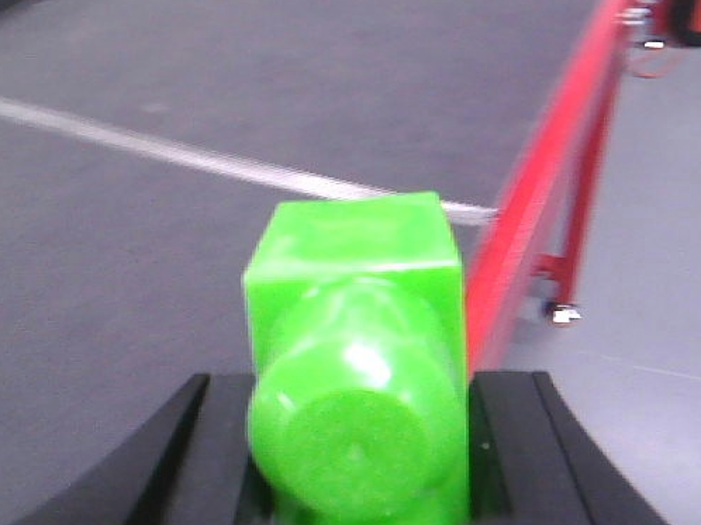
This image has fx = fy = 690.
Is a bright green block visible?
Yes.
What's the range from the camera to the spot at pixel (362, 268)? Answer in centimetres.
The camera is 11 cm from the spot at pixel (362, 268).
